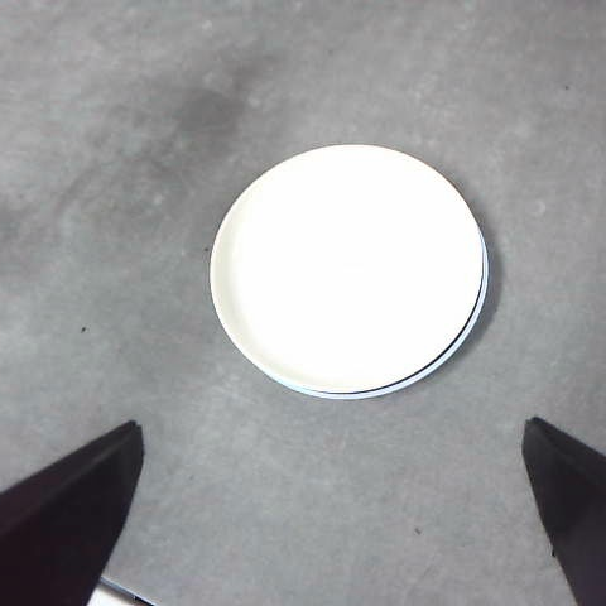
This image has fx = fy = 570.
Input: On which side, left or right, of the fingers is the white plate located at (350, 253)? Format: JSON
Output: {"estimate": "right"}
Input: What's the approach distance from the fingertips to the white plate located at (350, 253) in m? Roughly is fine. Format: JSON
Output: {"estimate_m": 0.34}
